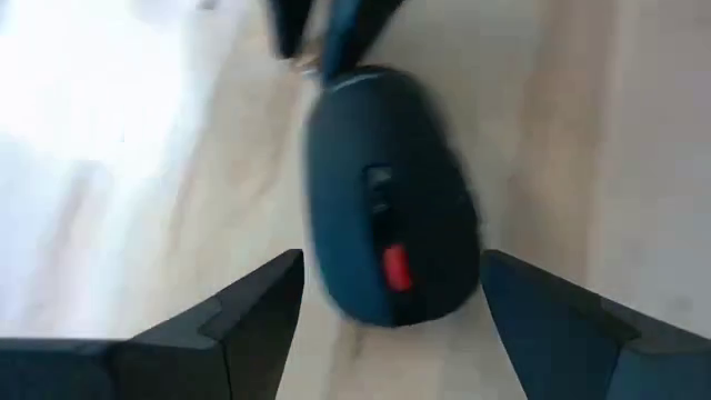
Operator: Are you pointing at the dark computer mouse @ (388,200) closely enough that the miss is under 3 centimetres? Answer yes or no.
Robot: Yes.
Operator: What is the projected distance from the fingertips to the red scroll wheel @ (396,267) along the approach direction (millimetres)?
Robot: Roughly 10 millimetres.
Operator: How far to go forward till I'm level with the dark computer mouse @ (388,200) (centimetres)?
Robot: Something like 1.5 centimetres.
